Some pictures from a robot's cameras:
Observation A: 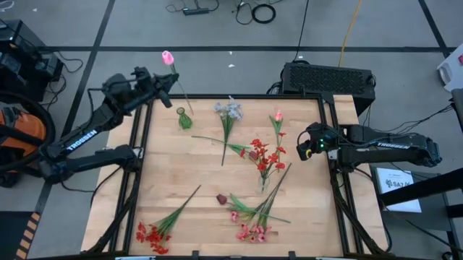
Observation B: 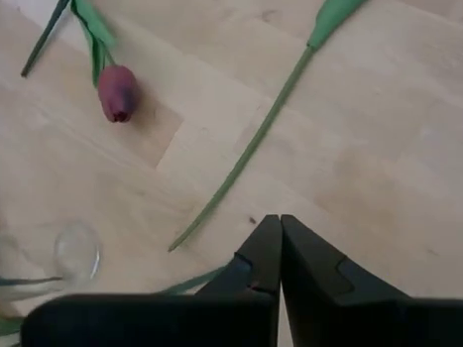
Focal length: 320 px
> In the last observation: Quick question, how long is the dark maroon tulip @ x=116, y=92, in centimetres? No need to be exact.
4 cm
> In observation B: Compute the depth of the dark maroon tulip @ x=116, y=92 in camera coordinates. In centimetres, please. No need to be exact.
25 cm
